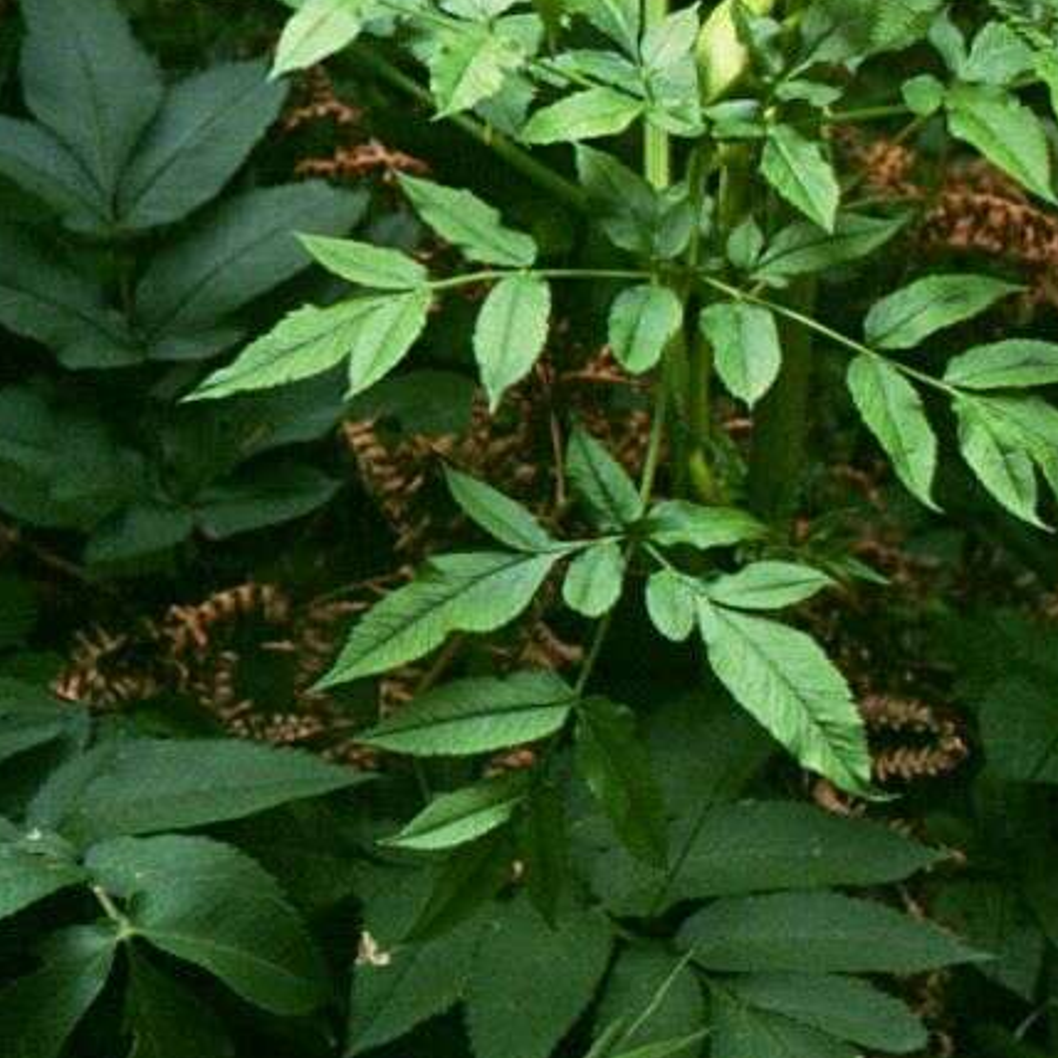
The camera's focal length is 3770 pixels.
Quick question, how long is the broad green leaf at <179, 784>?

around 99 mm

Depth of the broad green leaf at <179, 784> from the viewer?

around 1163 mm

